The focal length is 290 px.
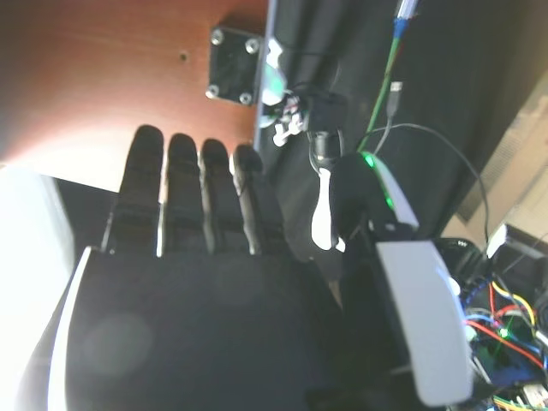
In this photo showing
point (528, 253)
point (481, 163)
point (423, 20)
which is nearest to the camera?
point (528, 253)

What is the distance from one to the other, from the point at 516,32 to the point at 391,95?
718mm

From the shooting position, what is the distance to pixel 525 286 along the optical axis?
0.403 meters

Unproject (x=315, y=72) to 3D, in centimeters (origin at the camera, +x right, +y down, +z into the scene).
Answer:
(9.2, -43.2, 79.6)

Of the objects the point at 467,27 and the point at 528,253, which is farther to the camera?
the point at 467,27

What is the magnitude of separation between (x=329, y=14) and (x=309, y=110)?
48.0 cm

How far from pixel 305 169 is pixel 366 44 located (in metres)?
0.399

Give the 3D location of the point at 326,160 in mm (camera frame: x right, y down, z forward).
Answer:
(78, -117, 507)

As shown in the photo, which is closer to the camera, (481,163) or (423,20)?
(423,20)

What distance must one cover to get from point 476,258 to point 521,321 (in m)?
0.148

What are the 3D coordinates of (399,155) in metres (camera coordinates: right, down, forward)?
(0.421, -0.256, 1.027)

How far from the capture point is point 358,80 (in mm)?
825

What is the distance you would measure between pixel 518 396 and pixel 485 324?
92mm

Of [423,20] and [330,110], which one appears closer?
[330,110]

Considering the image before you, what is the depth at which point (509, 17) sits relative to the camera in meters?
0.762

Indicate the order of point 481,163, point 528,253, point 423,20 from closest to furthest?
1. point 528,253
2. point 423,20
3. point 481,163

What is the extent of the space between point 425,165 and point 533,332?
0.851m

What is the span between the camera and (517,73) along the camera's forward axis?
2.802 feet

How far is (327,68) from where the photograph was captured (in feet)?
2.595

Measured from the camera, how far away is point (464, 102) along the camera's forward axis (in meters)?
0.901

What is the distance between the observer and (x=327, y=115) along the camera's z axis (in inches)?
17.90

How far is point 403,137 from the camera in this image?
982 millimetres

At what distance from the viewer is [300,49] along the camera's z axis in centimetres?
76.8
